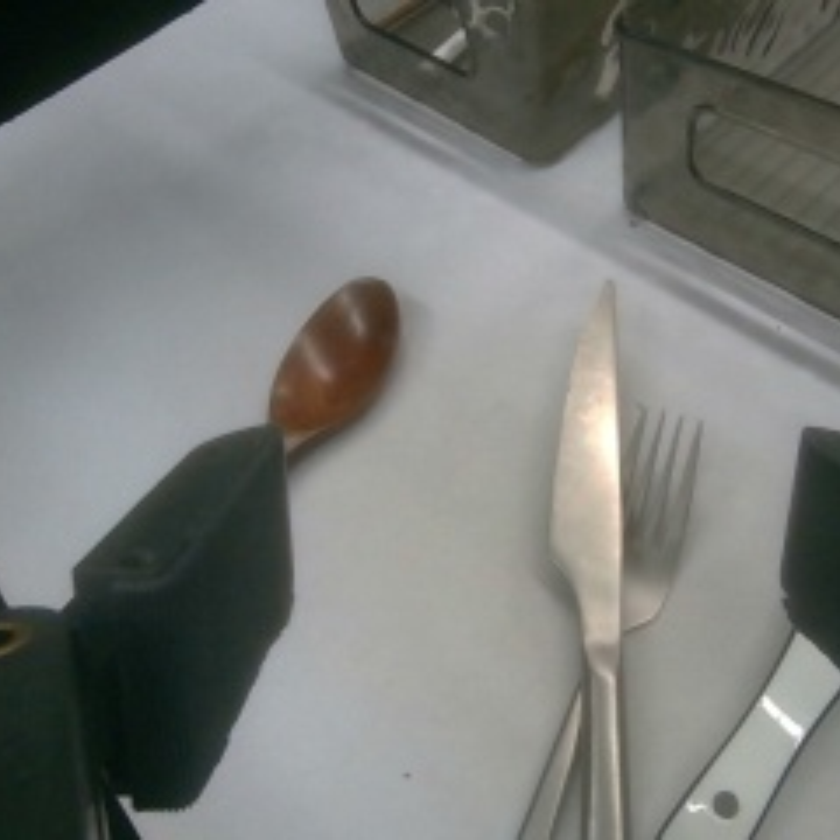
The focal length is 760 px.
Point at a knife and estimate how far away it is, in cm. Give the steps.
Position in the image: (586, 491)
Edge pixels: (558, 562), (621, 561)
Apparent size = √((621 - 558)² + (562 - 561)²) = 63 px
Physical size ≈ 1.7 cm
Depth = focal length × physical size / apparent size = 760 × 1.7 / 63 = 20.5 cm
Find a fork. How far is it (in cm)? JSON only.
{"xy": [656, 481], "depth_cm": 23.9}
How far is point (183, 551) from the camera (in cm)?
6.9
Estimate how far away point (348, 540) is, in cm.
24.7
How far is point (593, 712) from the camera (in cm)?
19.6
